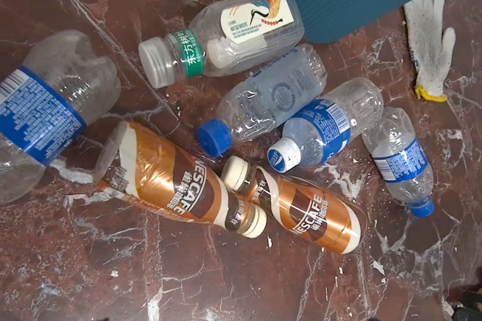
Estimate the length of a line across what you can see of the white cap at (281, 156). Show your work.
Physical size ≈ 3.4 cm
Edges: (270, 165), (297, 145)
Apparent size = sqrt((297 - 270)^2 + (165 - 145)^2) = 34 px
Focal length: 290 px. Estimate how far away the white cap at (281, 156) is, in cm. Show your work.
Depth = focal length * physical size / apparent size = 290 * 3.4 / 34 = 29.0 cm
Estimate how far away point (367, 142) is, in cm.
41.0
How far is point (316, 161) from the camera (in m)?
0.320
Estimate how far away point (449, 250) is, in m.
0.501
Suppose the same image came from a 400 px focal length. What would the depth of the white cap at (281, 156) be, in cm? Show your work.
Depth = focal length * physical size / apparent size = 400 * 3.4 / 34 = 40.0 cm
